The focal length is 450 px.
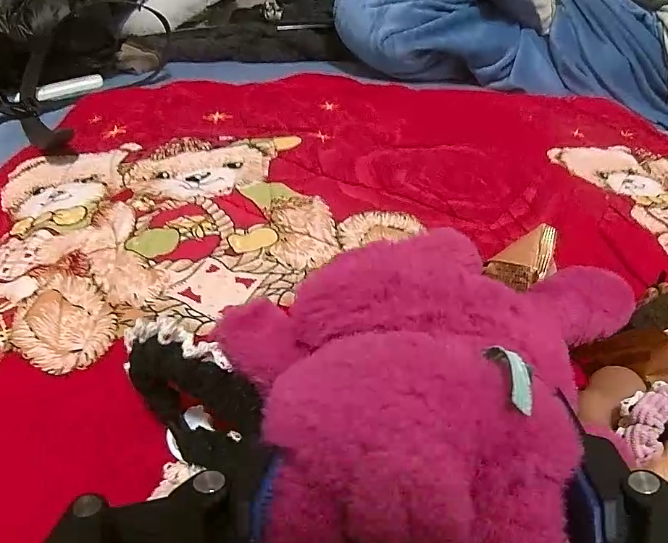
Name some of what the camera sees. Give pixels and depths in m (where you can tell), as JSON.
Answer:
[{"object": "red bear blanket", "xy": [350, 144], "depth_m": 0.429}, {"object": "magenta plush toy", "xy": [409, 399], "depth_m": 0.086}, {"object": "black knitted ring", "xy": [191, 391]}]

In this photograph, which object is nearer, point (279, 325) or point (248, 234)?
point (279, 325)

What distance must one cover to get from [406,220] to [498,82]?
0.555 meters

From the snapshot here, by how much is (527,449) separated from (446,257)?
0.193 ft

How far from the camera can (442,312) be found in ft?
0.353

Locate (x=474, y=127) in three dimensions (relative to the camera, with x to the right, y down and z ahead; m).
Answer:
(0.162, -0.174, 0.490)

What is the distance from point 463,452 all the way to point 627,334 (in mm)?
139

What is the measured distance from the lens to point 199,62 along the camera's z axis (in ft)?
2.558

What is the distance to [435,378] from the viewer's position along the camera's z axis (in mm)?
89

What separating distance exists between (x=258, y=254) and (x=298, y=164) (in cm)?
14.5

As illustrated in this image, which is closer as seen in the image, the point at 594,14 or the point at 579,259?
the point at 579,259

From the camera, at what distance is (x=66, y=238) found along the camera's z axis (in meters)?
0.264

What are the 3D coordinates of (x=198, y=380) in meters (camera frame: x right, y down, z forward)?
(-0.044, 0.034, 0.135)

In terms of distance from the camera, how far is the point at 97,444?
151mm

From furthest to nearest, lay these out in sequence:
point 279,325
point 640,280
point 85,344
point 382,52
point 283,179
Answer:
1. point 382,52
2. point 283,179
3. point 640,280
4. point 85,344
5. point 279,325

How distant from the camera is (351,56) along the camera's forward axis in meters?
0.801

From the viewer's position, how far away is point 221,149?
396mm

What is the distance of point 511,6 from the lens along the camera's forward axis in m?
0.677
